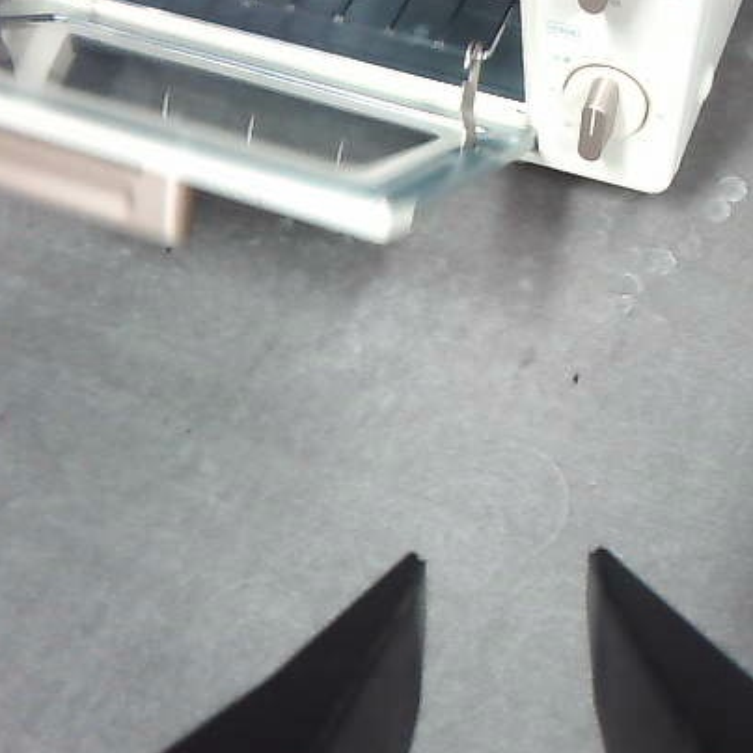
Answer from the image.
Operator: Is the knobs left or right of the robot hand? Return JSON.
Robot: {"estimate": "right"}
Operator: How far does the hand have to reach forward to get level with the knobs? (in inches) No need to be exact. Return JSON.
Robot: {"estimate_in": 10}
